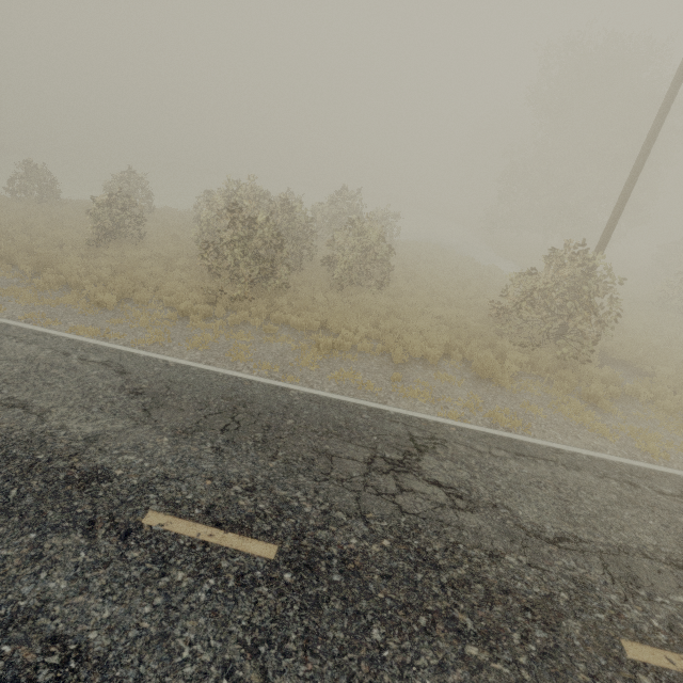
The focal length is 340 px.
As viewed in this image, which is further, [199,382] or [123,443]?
[199,382]

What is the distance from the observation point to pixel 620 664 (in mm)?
3689

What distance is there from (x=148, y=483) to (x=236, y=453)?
49.8 inches

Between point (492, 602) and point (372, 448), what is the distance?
8.79 feet

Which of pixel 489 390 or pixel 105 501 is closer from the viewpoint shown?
pixel 105 501

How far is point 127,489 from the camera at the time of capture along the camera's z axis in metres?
4.71

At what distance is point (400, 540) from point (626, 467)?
5255mm

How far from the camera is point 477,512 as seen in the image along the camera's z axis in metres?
5.18

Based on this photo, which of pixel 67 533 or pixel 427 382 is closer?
pixel 67 533

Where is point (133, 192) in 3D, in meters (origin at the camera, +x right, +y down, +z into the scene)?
(-13.10, -9.39, 21.55)

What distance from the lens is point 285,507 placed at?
189 inches

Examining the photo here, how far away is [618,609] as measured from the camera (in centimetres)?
419

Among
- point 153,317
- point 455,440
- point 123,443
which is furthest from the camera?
point 153,317

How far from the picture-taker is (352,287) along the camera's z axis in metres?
14.7

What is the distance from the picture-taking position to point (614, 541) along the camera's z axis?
507 cm

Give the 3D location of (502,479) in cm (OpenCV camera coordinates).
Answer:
(277, 239, 589)

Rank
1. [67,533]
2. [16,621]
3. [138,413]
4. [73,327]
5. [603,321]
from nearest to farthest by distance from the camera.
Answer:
1. [16,621]
2. [67,533]
3. [138,413]
4. [73,327]
5. [603,321]

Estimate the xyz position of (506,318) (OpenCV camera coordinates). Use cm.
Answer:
(645, -90, 1335)

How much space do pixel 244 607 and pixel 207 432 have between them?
9.37 feet

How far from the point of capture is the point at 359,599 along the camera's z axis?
390 cm

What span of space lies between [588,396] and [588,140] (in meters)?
28.0

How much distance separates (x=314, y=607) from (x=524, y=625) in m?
2.41

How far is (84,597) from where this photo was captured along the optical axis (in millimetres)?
3572
